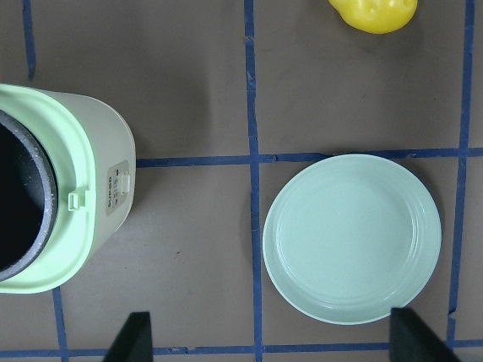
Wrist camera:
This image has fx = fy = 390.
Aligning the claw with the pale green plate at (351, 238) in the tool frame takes 12 cm right and 4 cm down.
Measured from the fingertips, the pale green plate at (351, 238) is 32 cm away.
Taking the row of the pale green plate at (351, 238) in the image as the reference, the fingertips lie below it.
